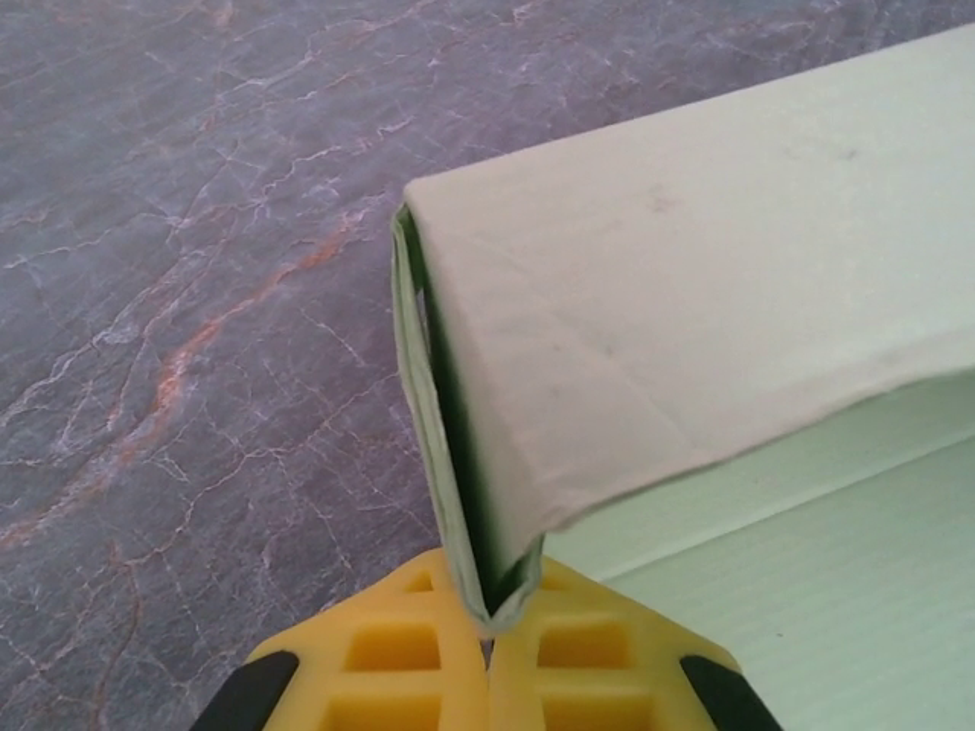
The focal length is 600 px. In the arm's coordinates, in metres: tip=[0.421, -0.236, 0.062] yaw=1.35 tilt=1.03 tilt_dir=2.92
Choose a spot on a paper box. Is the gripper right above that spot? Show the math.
Paper box: at (689, 323)
Spot straight below the gripper: (487, 588)
Gap right in the picture ~ 0.025 m
Gap up in the picture ~ 0.022 m
Picture right, in the arm's axes = (cos(yaw), sin(yaw)) = (cos(1.35), sin(1.35)) = (0.219, 0.976)
Picture up, in the arm's axes = (-sin(yaw), cos(yaw)) = (-0.976, 0.219)
Move = gap right * picture right + gap up * picture up = 0.025 * (0.219, 0.976) + 0.022 * (-0.976, 0.219) = (-0.016, 0.029) m
New position = tip + move = (0.421, -0.236) + (-0.016, 0.029) = (0.405, -0.207) m
Distance to move = sqrt((-0.016)**2 + 0.029**2) = 0.033 m
Lined up (within 0.02 m)? 0.033 >= 0.02, so no
